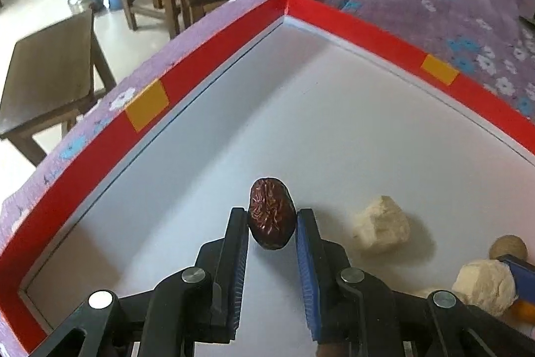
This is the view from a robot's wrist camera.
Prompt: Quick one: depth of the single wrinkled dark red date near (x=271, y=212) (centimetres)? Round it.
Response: 12 centimetres

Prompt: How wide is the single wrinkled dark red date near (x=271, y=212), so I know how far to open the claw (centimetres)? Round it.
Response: 2 centimetres

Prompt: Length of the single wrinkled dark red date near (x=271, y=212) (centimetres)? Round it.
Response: 3 centimetres

